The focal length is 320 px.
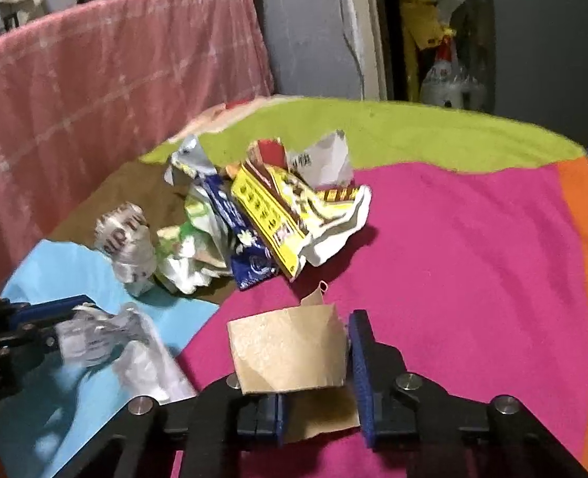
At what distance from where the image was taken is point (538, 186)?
153mm

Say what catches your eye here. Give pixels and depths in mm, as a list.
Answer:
- yellow packet (269,214): 155 mm
- pink cloth-covered counter (85,59): 294 mm
- blue packet (238,248): 161 mm
- grey cabinet (542,28): 602 mm
- round table (479,253): 140 mm

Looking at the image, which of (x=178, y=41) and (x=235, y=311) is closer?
(x=235, y=311)

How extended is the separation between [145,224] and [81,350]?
0.228 feet

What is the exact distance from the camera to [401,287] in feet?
0.465

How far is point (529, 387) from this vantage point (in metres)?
0.088

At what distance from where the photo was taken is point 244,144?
32.7 cm

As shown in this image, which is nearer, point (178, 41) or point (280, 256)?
point (280, 256)

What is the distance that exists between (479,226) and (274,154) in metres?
0.130

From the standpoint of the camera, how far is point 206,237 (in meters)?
0.160

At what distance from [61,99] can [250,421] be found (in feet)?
1.308

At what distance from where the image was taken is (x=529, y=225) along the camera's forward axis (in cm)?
13.9

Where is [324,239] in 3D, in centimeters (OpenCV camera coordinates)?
(1.4, 0.0, 15.3)

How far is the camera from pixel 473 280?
5.16 inches

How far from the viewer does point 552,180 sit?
0.492ft

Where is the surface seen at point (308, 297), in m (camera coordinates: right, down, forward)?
(0.006, 0.025, 0.137)

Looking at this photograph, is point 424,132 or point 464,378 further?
point 424,132

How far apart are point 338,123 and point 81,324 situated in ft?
0.921
